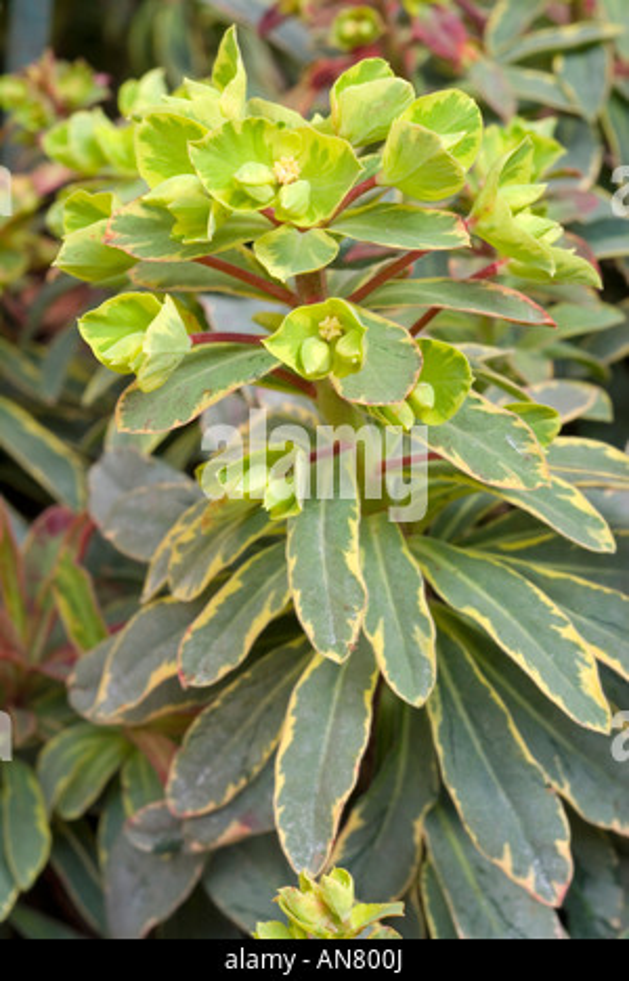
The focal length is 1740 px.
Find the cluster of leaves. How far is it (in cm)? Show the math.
Location: (330, 912)
Edge pixels: (261, 923), (403, 912)
Size in the image = √((403 − 261)² + (923 − 912)²) = 142 px
Actual size ≈ 2.4 cm
Distance = focal length × actual size / size in the image = 1740 × 2.4 / 142 = 29.4 cm
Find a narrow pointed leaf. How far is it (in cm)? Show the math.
Location: (497, 778)
Edge pixels: (439, 619), (554, 904)
Size in the image = √((554 − 439)² + (904 − 619)²) = 307 px
Actual size ≈ 5.9 cm
Distance = focal length × actual size / size in the image = 1740 × 5.9 / 307 = 33.4 cm
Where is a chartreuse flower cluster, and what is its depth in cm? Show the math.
Location: (307, 235)
Edge pixels: (59, 210), (596, 273)
Size in the image = √((596 − 59)² + (273 − 210)²) = 541 px
Actual size ≈ 9.4 cm
Distance = focal length × actual size / size in the image = 1740 × 9.4 / 541 = 30.2 cm
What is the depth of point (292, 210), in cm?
29.2
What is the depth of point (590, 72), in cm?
45.0
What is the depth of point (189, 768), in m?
0.347
